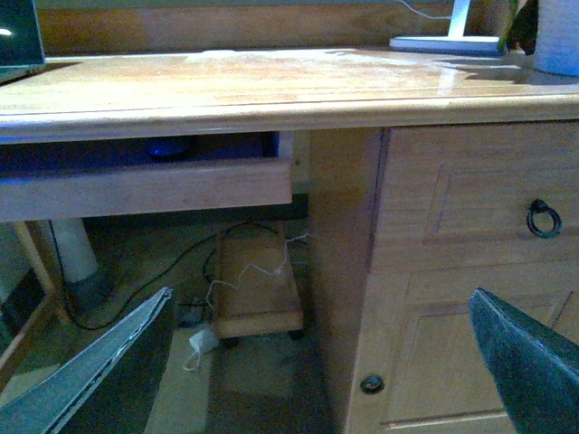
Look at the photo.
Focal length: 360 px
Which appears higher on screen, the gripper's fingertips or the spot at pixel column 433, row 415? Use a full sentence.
In the image, the gripper's fingertips appear higher than the spot at pixel column 433, row 415.
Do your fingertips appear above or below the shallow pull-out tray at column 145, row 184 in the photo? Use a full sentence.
In the photo, the fingertips are below the shallow pull-out tray at column 145, row 184.
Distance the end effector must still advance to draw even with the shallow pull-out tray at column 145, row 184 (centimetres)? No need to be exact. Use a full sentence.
Along the gripper's pointing direction, the shallow pull-out tray at column 145, row 184 lies ahead of the fingertips by 26 centimetres.
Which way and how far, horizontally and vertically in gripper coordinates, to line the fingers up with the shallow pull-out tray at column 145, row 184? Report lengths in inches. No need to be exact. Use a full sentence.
It's 6 inches left and 3 inches down in the gripper's frame.
